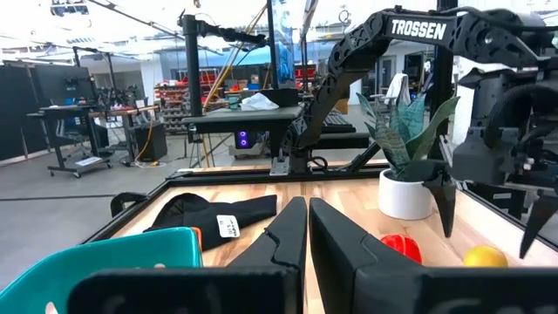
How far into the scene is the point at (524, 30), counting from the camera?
28.3 cm
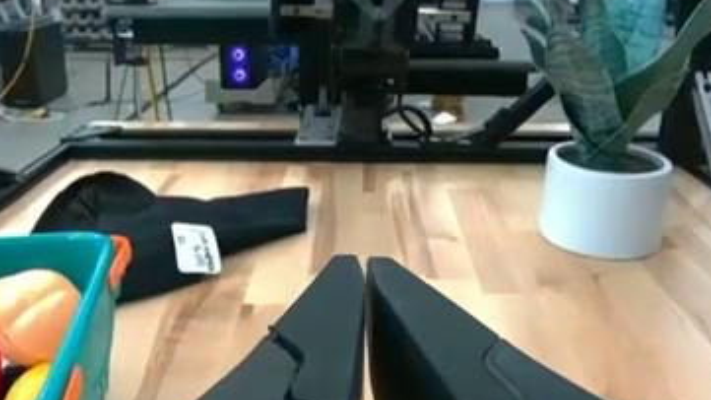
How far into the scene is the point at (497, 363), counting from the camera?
7.0 cm
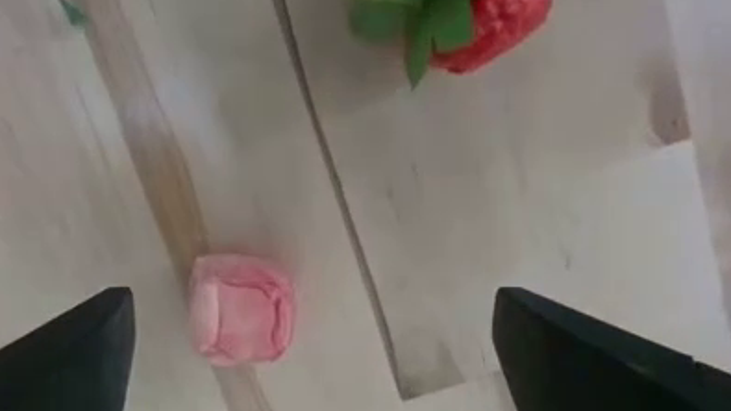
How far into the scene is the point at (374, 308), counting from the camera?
15.6 cm
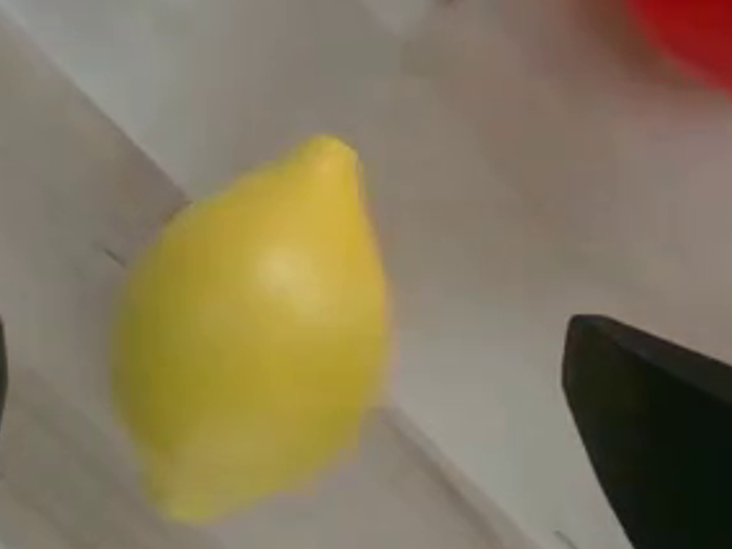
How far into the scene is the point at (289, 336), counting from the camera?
12.1 cm
